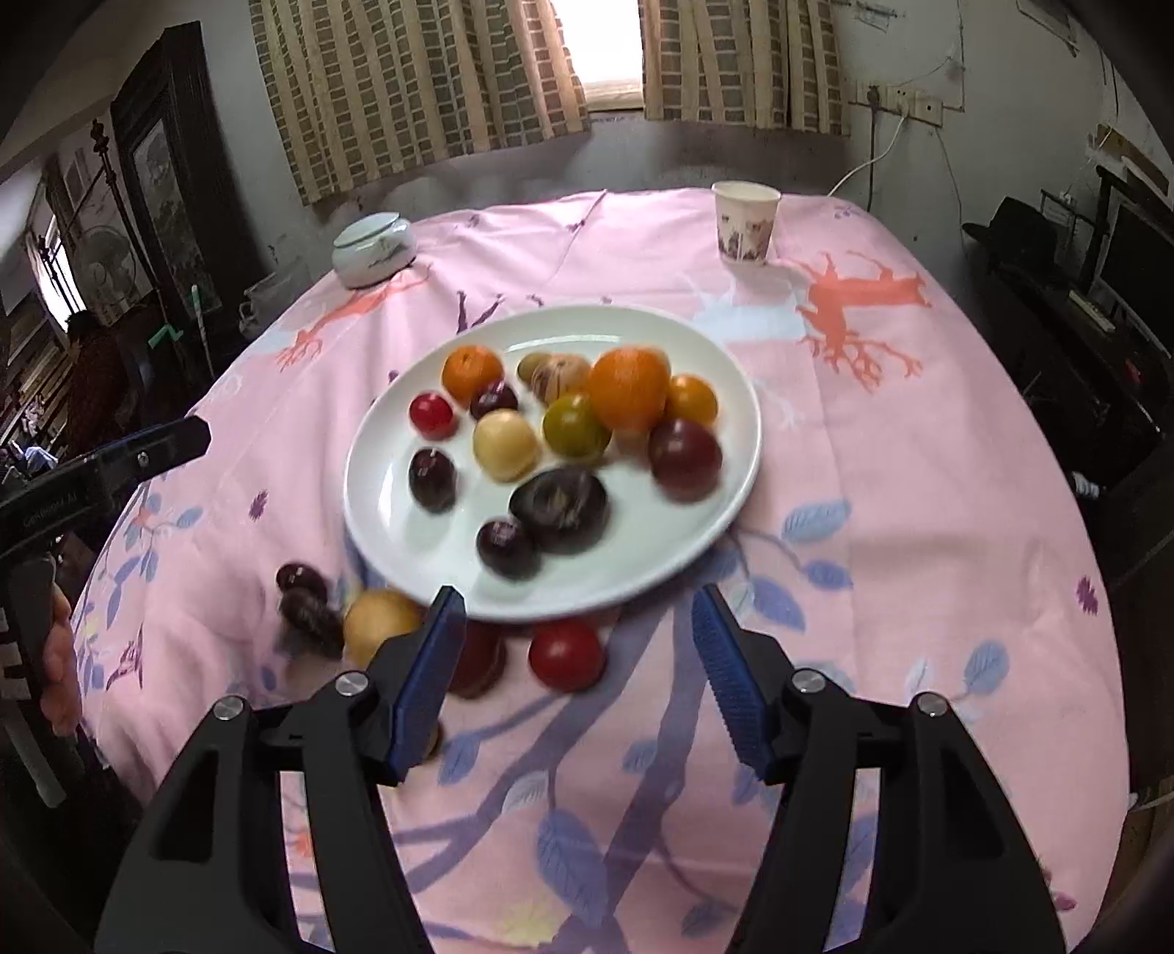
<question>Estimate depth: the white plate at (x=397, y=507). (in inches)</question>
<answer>about 10 in</answer>
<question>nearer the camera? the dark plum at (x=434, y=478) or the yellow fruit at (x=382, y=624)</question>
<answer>the yellow fruit</answer>
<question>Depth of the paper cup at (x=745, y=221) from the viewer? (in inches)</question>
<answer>about 15 in</answer>
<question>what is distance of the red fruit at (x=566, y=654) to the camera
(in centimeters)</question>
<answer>about 17 cm</answer>
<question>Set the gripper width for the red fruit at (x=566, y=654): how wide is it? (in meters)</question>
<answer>about 0.03 m</answer>
